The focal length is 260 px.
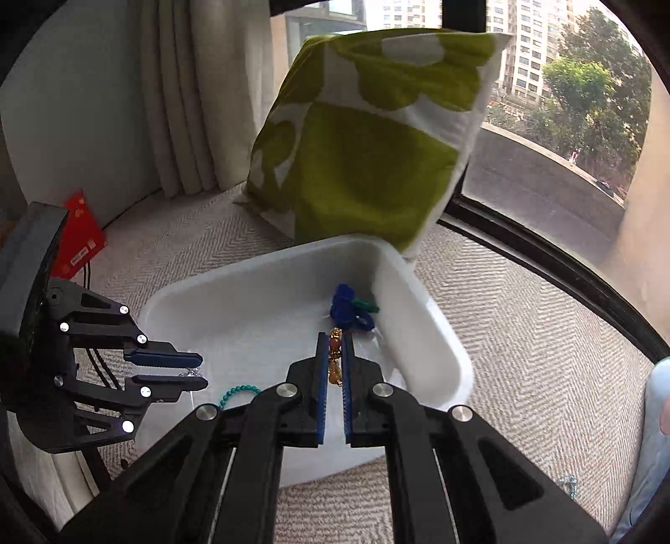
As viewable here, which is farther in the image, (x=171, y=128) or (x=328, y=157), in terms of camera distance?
(x=171, y=128)

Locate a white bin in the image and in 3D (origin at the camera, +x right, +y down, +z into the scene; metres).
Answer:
[423, 330], at (0.082, 0.047, 0.218)

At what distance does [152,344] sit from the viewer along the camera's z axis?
14.6 centimetres

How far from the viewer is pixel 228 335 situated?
0.911 ft

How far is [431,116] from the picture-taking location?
21.9cm

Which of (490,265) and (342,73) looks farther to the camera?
(490,265)

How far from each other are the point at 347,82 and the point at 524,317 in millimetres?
384

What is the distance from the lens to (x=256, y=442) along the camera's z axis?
5.6 cm

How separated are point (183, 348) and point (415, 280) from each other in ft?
0.880

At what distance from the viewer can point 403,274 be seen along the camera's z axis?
0.800ft

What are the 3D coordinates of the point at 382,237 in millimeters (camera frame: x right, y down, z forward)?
(56, -45, 275)

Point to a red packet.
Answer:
(79, 234)

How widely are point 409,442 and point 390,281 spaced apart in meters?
0.214

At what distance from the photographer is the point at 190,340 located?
26.5cm

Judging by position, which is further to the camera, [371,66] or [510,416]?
[371,66]

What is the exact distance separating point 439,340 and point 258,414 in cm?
17.4

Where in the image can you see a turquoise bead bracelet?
(235, 390)

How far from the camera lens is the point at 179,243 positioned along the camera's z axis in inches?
15.92

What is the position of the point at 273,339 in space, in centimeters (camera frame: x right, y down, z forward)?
(-6.5, 6.8, 27.5)

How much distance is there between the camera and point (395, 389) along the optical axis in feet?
0.258
